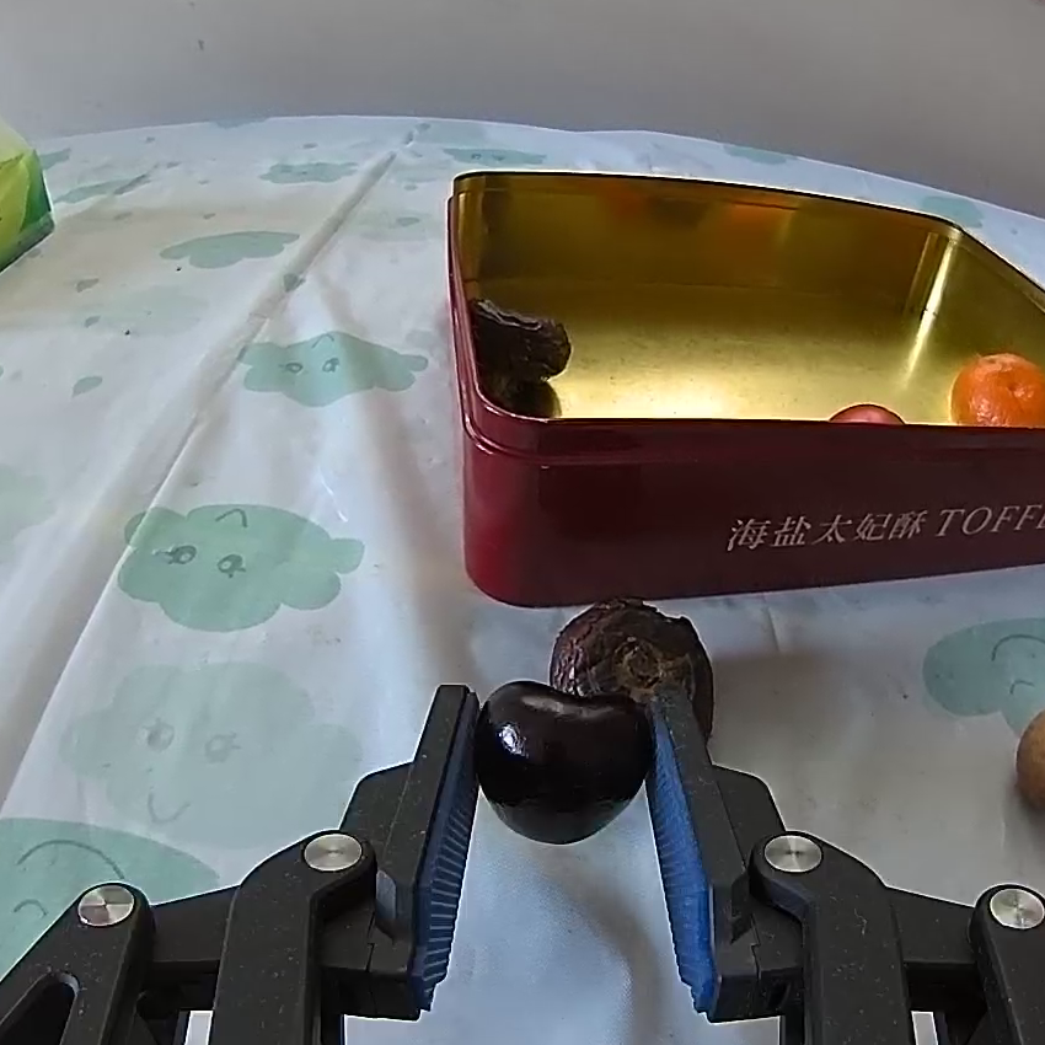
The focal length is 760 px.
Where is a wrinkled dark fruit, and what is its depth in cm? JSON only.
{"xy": [633, 652], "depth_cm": 14.0}
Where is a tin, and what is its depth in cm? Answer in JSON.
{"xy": [813, 504], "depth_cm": 16.9}
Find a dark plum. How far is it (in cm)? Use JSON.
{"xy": [559, 759], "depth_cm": 10.7}
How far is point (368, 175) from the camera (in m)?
0.413
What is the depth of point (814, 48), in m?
0.564
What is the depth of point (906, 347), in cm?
30.4
